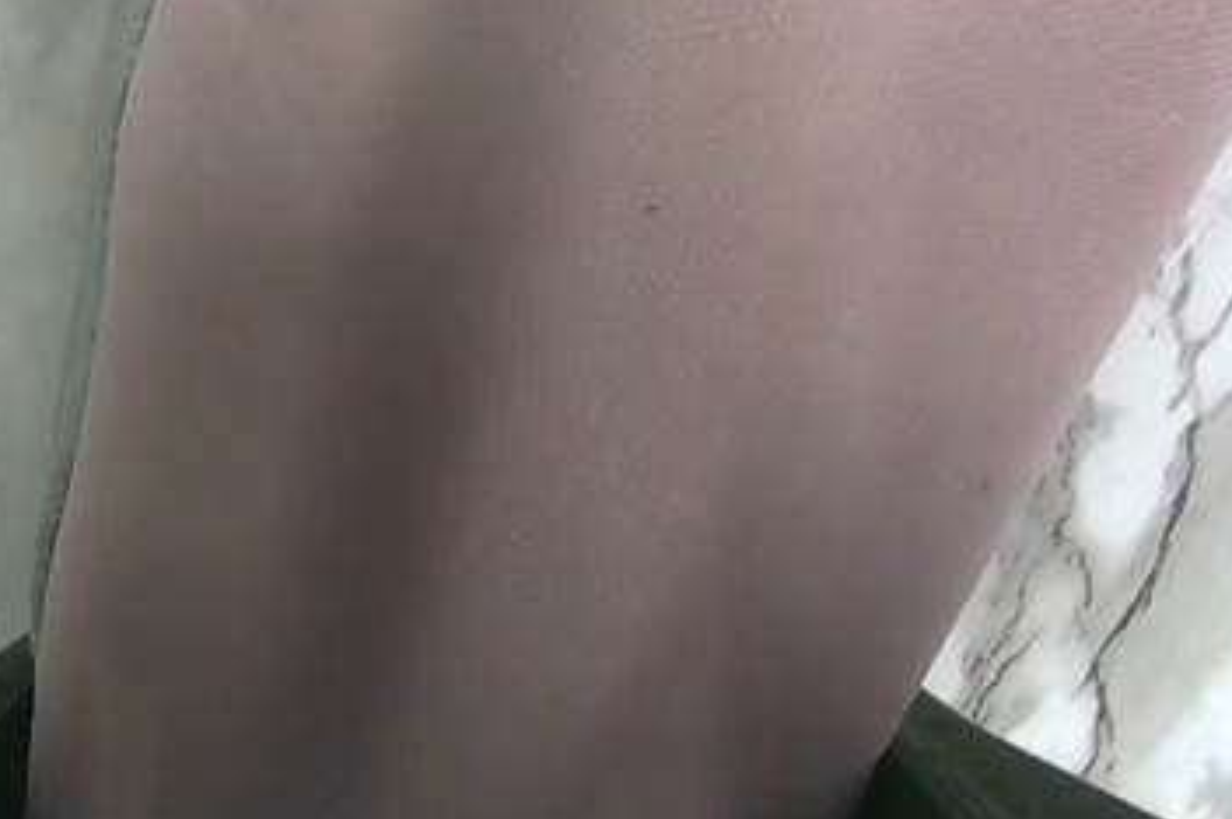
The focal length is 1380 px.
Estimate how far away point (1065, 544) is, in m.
0.17
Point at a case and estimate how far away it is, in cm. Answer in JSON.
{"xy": [729, 323], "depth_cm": 8.4}
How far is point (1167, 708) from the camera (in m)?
0.18
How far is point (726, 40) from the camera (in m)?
0.08
